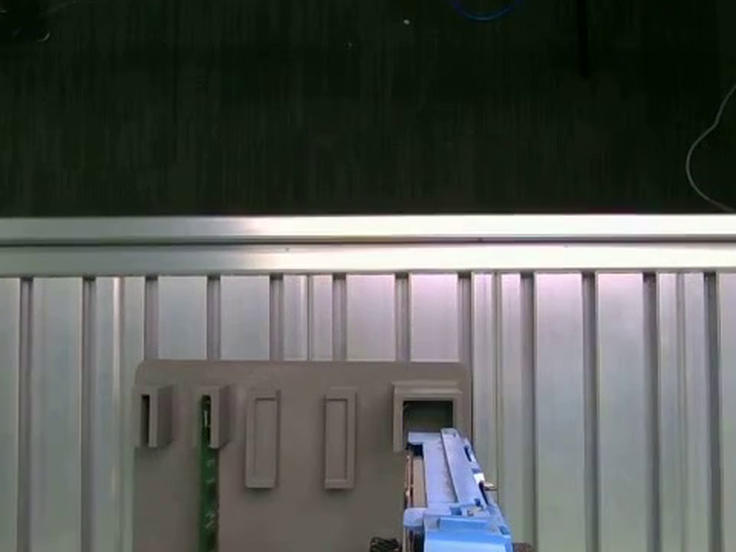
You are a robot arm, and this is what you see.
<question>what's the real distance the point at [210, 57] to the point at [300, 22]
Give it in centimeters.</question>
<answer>20 centimeters</answer>
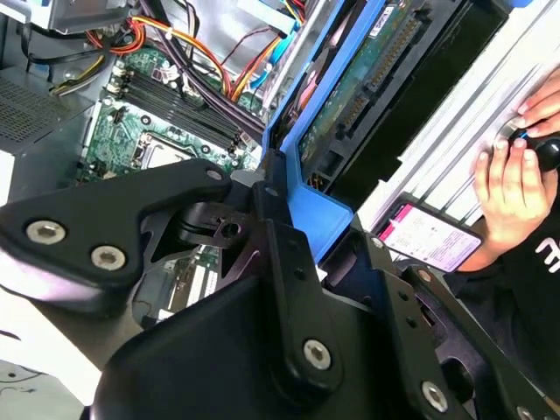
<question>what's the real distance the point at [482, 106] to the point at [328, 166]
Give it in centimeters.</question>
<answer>38 centimeters</answer>
